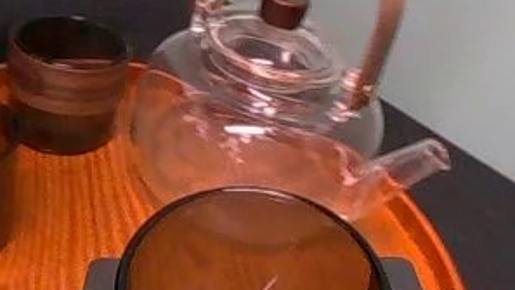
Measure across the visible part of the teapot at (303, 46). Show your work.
Actual size: about 14.5 cm
Opposite edges: (138, 84), (397, 26)
Apparent size = sqrt((397 - 138)^2 + (84 - 26)^2) = 265 px
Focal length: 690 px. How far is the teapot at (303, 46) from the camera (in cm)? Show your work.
Depth = focal length * actual size / apparent size = 690 * 14.5 / 265 = 37.8 cm
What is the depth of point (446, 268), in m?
0.365
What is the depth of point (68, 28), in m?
0.428
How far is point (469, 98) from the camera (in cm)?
52.8
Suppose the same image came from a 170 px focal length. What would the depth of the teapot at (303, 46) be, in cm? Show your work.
Depth = focal length * actual size / apparent size = 170 * 14.5 / 265 = 9.3 cm
